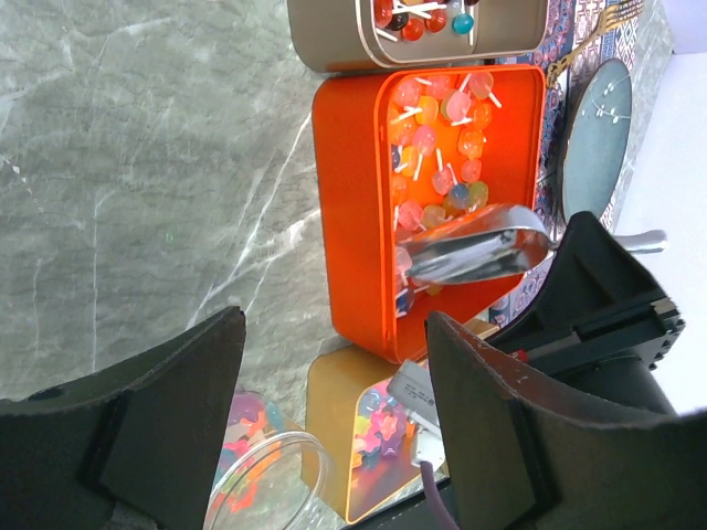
Input: The shiny metal scoop near x=502, y=242 closer than 10 inches to the fingertips?
Output: yes
Input: side-to-side offset of the orange tin near x=349, y=115 from fingertips
Use inches. Digits only. Positive means right.
Output: 0.1
Input: Report the distance the orange tin near x=349, y=115 lies ahead of the fingertips along the gripper's heading. Use inches. Digits only.
Output: 5.3
